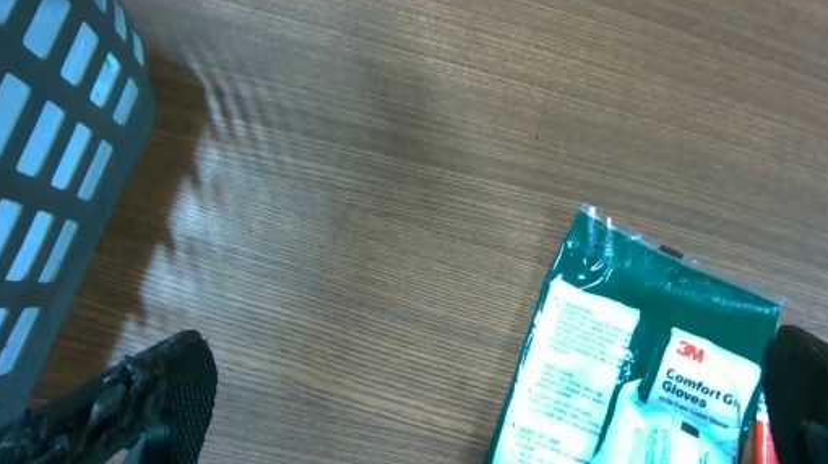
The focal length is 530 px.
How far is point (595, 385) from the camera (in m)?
0.28
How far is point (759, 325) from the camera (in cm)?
30.7
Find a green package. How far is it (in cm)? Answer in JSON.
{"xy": [648, 336], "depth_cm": 29.0}
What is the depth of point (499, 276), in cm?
30.1
